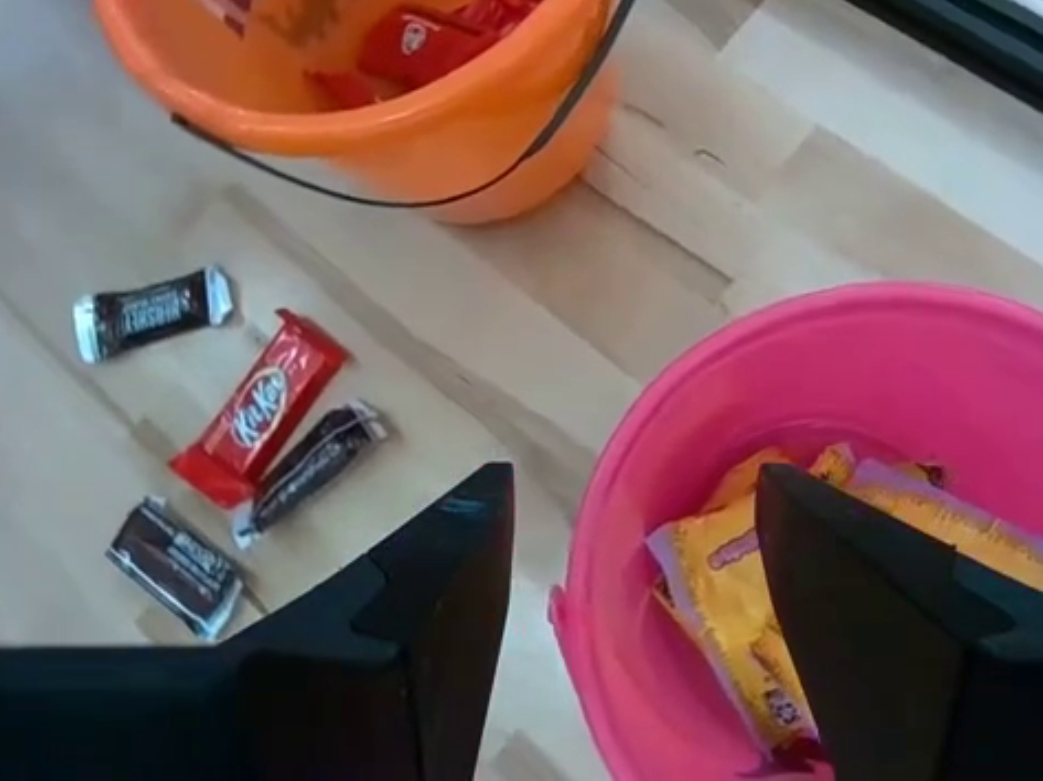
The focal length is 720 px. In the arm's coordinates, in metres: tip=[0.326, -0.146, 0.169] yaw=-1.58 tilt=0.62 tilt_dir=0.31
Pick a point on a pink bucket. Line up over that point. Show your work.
Pink bucket: pixel (925, 371)
Going straight down, the gripper lands at: (705, 525)
Gap right in the image ≈ 0.061 m
Gap up in the image ≈ 0.040 m
Image right, in the arm's axes = (cos(yaw), sin(yaw)) = (cos(-1.58), sin(-1.58)) = (-0.009, -1.000)
Image up, in the arm's axes = (-sin(yaw), cos(yaw)) = (1.000, -0.009)
Move = gap right · image right + gap up · image up = 0.061 · (-0.009, -1.000) + 0.040 · (1.000, -0.009) = (0.039, -0.061) m
Goal = tip + move = (0.326, -0.146) + (0.039, -0.061) = (0.365, -0.207) m
Distance to move = √(0.039² + (-0.061)²) = 0.072 m
Lined up to begin with (within 0.02 m)? 0.072 ≥ 0.02, so no
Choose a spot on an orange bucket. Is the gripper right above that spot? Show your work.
Orange bucket: pixel (464, 151)
Going straight down, the gripper lands at: (705, 525)
Gap right in the image ≈ -0.060 m
Gap up in the image ≈ 0.101 m
Image right, in the arm's axes = (cos(yaw), sin(yaw)) = (cos(-1.58), sin(-1.58)) = (-0.009, -1.000)
Image up, in the arm's axes = (-sin(yaw), cos(yaw)) = (1.000, -0.009)
Move = gap right · image right + gap up · image up = -0.060 · (-0.009, -1.000) + 0.101 · (1.000, -0.009) = (0.102, 0.059) m
Goal = tip + move = (0.326, -0.146) + (0.102, 0.059) = (0.428, -0.087) m
Distance to move = √(0.102² + 0.059²) = 0.118 m
Lined up (within 0.02 m)? 0.118 ≥ 0.02, so no
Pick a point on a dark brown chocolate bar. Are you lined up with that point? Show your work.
Dark brown chocolate bar: pixel (164, 557)
Going straight down, the gripper lands at: (705, 525)
Gap right in the image ≈ -0.232 m
Gap up in the image ≈ -0.011 m
Image right, in the arm's axes = (cos(yaw), sin(yaw)) = (cos(-1.58), sin(-1.58)) = (-0.009, -1.000)
Image up, in the arm's axes = (-sin(yaw), cos(yaw)) = (1.000, -0.009)
Move = gap right · image right + gap up · image up = -0.232 · (-0.009, -1.000) + (-0.011) · (1.000, -0.009) = (-0.009, 0.232) m
Goal = tip + move = (0.326, -0.146) + (-0.009, 0.232) = (0.317, 0.086) m
Distance to move = √((-0.009)² + 0.232²) = 0.232 m
Lined up (within 0.02 m)? 0.232 ≥ 0.02, so no
